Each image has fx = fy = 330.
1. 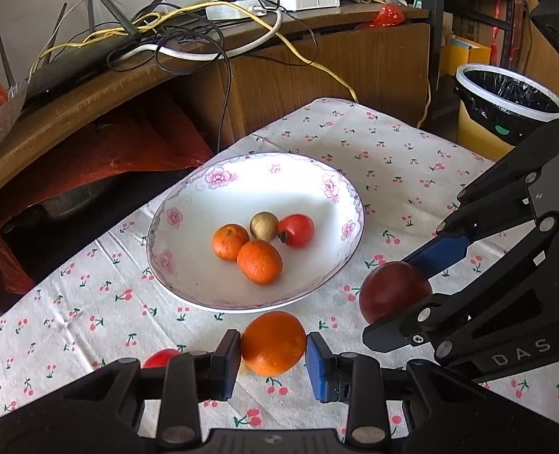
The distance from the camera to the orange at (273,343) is 14 cm.
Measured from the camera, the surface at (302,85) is 42 cm away.
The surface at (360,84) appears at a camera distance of 47 cm.
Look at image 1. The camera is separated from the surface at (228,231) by 25 cm.
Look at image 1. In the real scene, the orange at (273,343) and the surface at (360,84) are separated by 46 cm, point to point.
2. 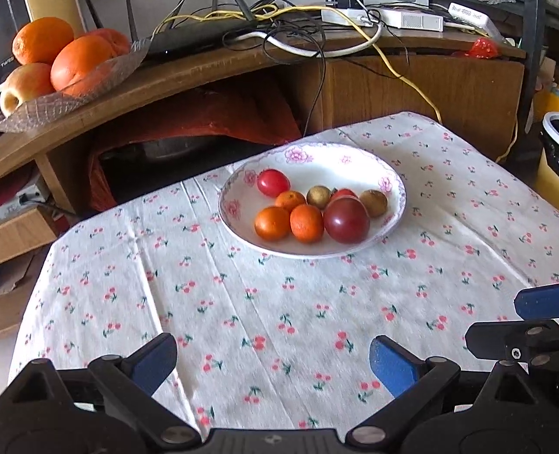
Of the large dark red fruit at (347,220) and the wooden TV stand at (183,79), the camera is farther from the wooden TV stand.
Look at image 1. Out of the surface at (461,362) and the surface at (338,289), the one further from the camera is the surface at (338,289).
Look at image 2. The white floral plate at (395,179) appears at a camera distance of 31 cm.
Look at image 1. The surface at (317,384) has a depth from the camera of 11 cm.
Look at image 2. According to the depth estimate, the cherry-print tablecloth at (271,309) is 25 cm from the camera.
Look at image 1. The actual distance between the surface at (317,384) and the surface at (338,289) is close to 14 cm.
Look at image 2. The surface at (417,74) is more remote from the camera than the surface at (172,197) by 6 cm.
